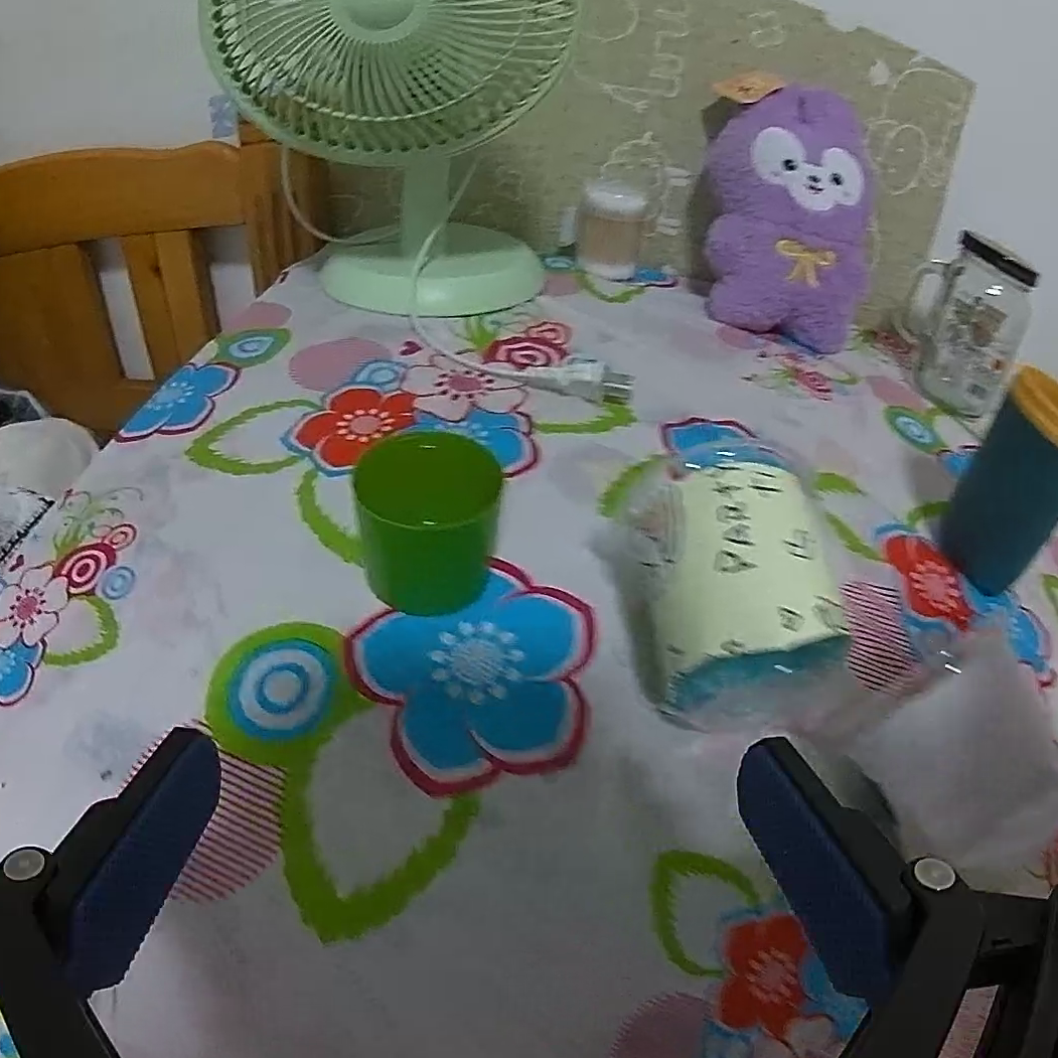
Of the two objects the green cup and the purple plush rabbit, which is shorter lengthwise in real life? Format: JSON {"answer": "green cup"}
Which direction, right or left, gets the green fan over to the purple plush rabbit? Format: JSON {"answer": "right"}
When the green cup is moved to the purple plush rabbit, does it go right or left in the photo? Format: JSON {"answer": "right"}
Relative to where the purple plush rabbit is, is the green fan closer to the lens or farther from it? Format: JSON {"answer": "closer"}
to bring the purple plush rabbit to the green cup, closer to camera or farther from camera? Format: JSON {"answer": "closer"}
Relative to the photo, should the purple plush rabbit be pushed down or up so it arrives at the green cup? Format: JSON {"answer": "down"}
